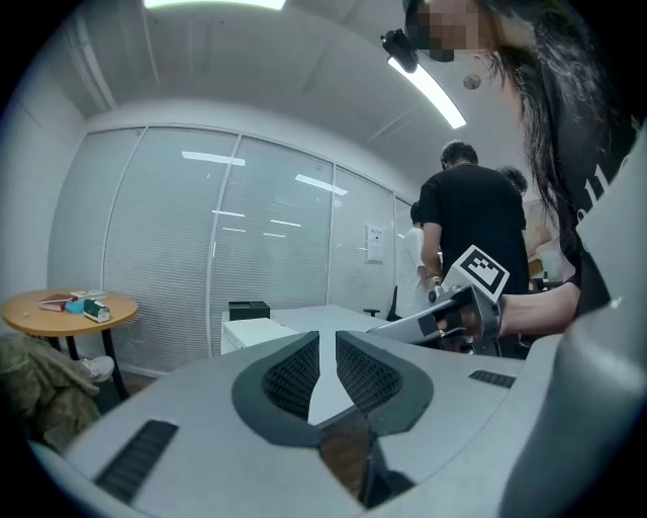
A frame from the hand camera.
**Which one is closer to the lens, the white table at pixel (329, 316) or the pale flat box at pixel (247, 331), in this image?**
The closer one is the pale flat box.

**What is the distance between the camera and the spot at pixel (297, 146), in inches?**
53 in or so.

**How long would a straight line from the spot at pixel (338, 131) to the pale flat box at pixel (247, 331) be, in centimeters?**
228 cm or so.

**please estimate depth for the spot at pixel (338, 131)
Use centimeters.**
About 163 cm.

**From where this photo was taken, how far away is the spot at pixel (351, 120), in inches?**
It's about 68 in away.

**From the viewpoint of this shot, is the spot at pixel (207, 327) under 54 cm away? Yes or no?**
No.

